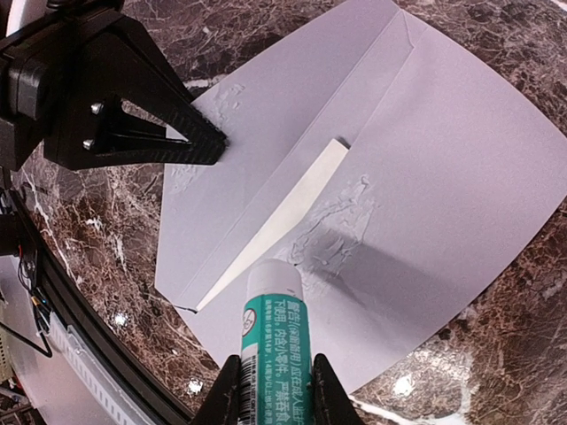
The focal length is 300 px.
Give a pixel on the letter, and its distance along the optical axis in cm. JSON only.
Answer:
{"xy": [425, 177], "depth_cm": 11.9}

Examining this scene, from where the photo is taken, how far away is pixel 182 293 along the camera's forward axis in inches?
7.35

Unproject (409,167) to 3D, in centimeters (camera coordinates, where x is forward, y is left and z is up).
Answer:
(12.2, -5.8, 2.0)

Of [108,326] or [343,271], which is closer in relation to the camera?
[343,271]

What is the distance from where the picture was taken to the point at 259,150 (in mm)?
146

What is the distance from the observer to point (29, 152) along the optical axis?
0.323 feet

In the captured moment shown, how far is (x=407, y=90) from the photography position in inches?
4.71

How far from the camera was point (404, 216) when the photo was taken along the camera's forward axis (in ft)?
0.41

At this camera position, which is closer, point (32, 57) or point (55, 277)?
point (32, 57)

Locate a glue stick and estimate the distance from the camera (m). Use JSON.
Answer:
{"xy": [274, 311], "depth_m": 0.092}

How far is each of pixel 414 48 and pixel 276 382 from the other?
144 millimetres

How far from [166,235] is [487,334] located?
177 millimetres

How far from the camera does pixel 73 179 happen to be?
0.26 m

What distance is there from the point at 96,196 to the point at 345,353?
23.2cm

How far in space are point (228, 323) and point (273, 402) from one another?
0.360 ft

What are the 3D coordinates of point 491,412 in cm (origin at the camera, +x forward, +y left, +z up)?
(10.2, -10.8, -9.9)

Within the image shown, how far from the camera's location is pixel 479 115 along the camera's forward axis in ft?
0.35

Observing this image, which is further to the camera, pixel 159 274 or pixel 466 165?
pixel 159 274

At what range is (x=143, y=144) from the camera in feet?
0.44

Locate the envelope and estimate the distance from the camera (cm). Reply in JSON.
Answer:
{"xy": [443, 177], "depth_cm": 11.6}
